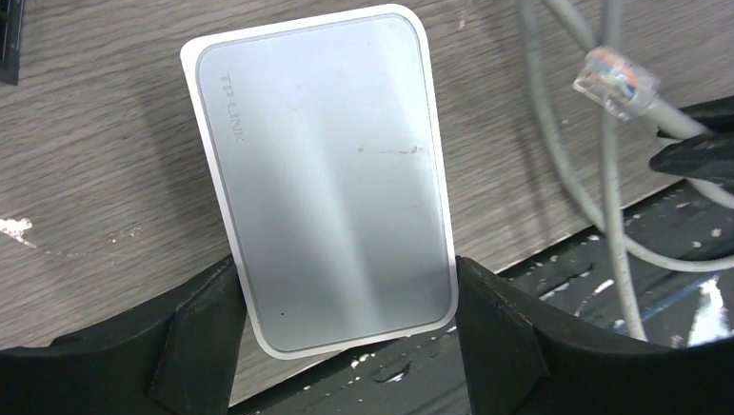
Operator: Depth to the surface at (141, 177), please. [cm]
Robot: I'd say 14.8 cm.
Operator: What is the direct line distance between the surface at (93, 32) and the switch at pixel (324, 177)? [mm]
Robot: It comes to 97 mm.
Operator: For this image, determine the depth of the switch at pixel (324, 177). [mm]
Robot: I'd say 123 mm.
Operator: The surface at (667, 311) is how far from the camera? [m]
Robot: 0.244 m or so.
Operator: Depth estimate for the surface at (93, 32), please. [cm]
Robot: I'd say 13.9 cm.
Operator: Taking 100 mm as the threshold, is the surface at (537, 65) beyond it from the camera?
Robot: Yes
